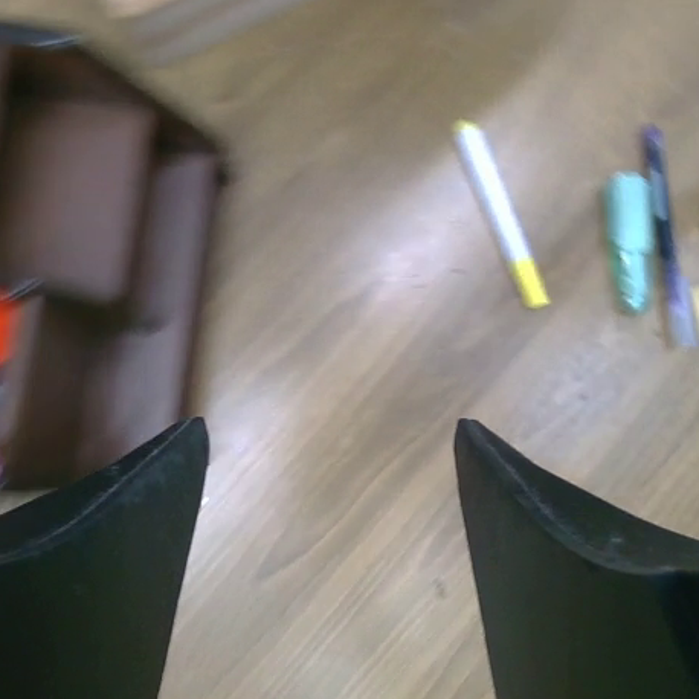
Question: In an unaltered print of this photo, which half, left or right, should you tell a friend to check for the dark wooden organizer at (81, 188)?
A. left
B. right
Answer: A

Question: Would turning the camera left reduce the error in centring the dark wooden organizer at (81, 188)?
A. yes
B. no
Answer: A

